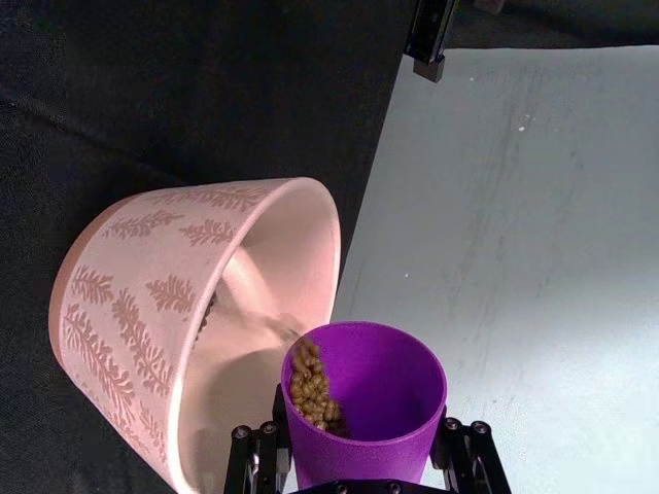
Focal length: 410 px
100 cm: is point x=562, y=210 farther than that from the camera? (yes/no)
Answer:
No
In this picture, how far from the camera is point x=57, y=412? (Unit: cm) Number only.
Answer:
16.9
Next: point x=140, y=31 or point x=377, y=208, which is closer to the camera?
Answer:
point x=140, y=31
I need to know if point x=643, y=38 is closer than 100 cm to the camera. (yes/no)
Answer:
Yes
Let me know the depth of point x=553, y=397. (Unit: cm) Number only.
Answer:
68.1
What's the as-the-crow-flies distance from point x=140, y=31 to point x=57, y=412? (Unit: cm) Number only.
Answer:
16.0
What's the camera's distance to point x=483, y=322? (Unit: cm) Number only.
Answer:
72.6
